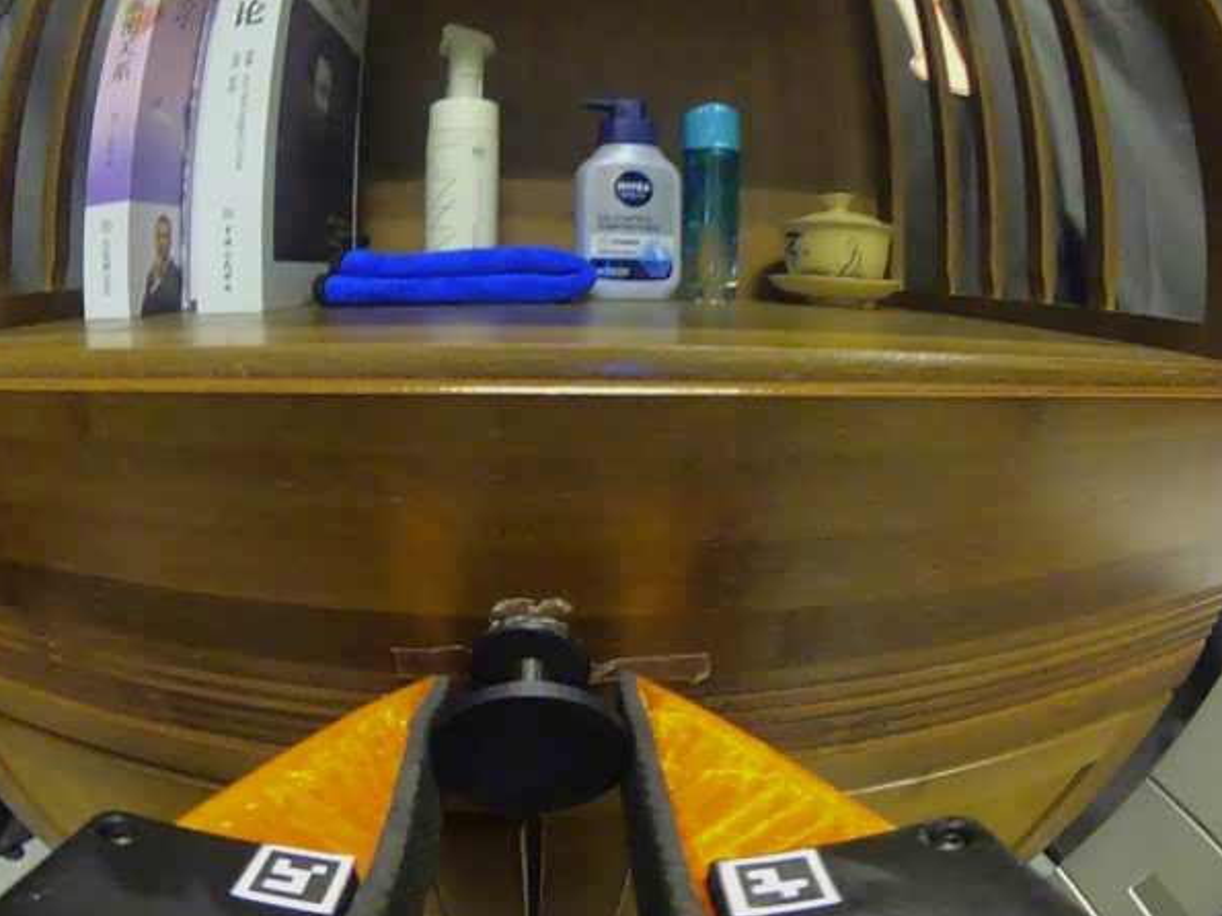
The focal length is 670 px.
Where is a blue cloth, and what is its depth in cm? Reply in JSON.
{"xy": [469, 276], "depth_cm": 31.9}
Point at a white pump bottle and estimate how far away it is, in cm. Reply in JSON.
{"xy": [461, 118], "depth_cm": 35.3}
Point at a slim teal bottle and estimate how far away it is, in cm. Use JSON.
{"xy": [707, 122], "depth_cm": 35.9}
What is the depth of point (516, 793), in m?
0.111
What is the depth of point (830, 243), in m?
0.379
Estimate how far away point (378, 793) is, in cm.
8.9
